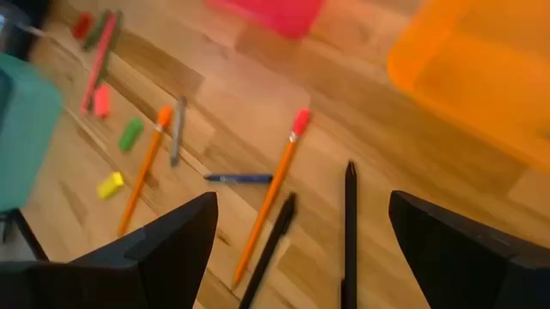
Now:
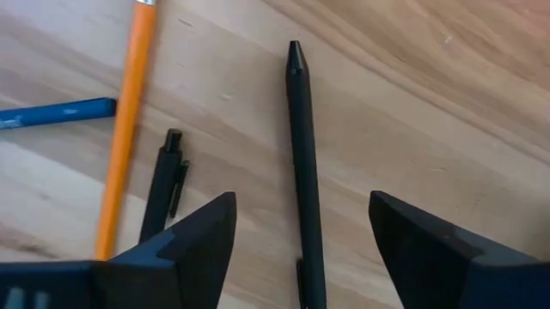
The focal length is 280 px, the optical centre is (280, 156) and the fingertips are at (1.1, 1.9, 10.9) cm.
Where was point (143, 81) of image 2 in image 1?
[285, 170]
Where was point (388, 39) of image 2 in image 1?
[398, 162]
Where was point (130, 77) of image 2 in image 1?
[280, 169]
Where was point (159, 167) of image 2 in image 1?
[282, 208]
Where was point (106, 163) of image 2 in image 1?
[261, 203]
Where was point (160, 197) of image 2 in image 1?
[280, 223]
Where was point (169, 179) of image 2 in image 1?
[285, 216]
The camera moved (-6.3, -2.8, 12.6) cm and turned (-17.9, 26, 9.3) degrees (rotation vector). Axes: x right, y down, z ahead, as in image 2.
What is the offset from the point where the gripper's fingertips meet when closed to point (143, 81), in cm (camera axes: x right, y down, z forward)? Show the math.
In image 1: (285, 170)
Lens distortion: small
Without the rotation = (285, 170) rotated by (17.9, -26, -9.3) degrees = (141, 87)
Disparity in y = 87 - 81 = 6 px, too small to triangulate
Depth by eye ≈ 12.1 cm
Right of the camera = (x - centre x) * depth / focal length = (143 - 280) * 12.1 / 280 = -5.9 cm
Down from the camera = (y - centre y) * depth / focal length = (81 - 156) * 12.1 / 280 = -3.2 cm
From the fingertips = (right, down, depth) - fingertips = (-5.9, -3.2, 12.1) - (1.1, 1.9, 10.9) = (-7.0, -5.1, 1.2) cm
Between the fingers? no
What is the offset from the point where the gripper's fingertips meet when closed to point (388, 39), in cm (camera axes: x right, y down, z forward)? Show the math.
In image 1: (398, 162)
Lens distortion: small
Without the rotation = (398, 162) rotated by (17.9, -26, -9.3) degrees = (259, 65)
Disparity in x = 259 - 388 = -129 px
Pixels from centre = 259 - 280 = -21 px
Depth = (focal length * move right - pixels from centre * move ahead) / disparity = (280 * (-6.3) - (-21) * 12.6) / (-129) = (-1764 - (-264.6)) / (-129) = -1499.4 / (-129) = 11.6 cm
Right of the camera = (x - centre x) * depth / focal length = (388 - 280) * 11.6 / 280 = 4.5 cm
Down from the camera = (y - centre y) * depth / focal length = (39 - 156) * 11.6 / 280 = -4.8 cm
From the fingertips = (right, down, depth) - fingertips = (4.5, -4.8, 11.6) - (1.1, 1.9, 10.9) = (3.4, -6.7, 0.7) cm
Between the fingers? no
